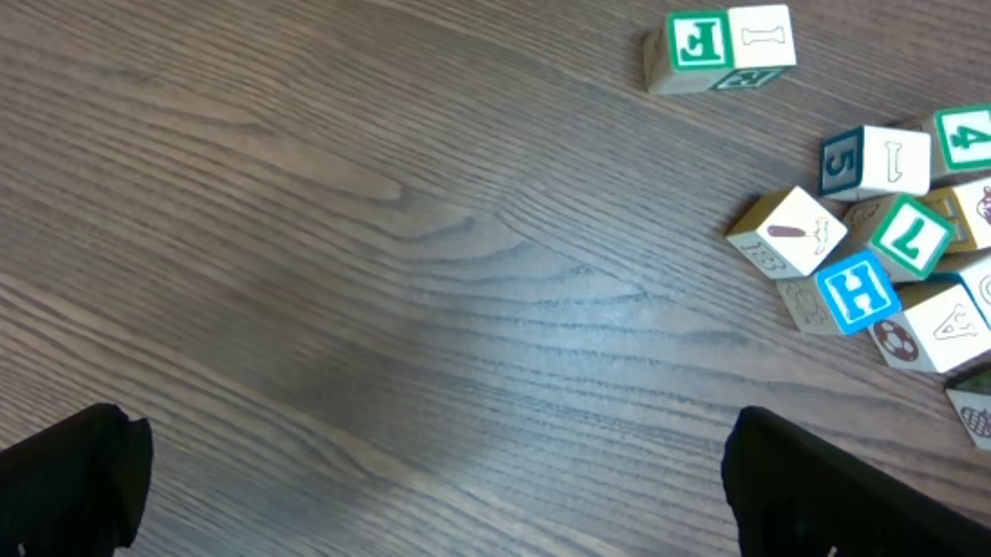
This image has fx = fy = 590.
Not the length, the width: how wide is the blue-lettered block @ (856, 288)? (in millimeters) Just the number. 31
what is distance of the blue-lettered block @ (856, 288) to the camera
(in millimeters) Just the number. 261
